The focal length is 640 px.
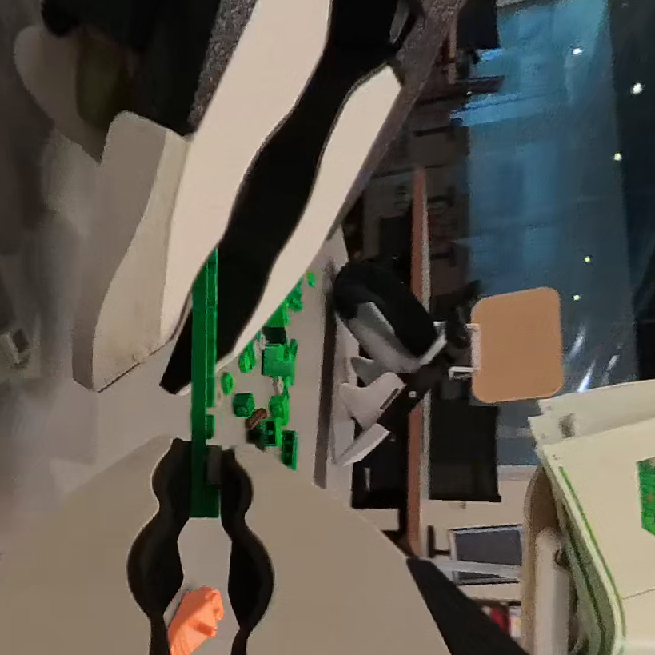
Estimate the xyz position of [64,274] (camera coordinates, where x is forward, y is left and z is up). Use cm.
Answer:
(17.7, 7.3, 1.4)

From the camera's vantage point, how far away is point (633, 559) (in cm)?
38.6

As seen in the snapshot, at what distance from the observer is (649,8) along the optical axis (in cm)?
582.4

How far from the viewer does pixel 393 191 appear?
5621 millimetres

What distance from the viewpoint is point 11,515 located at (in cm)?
13.8

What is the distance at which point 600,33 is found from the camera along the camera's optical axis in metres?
5.846

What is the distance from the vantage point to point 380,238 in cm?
232.5

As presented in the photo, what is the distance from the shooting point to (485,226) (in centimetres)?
528.9

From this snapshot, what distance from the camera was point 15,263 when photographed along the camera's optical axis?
0.156 metres

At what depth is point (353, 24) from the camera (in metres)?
0.168
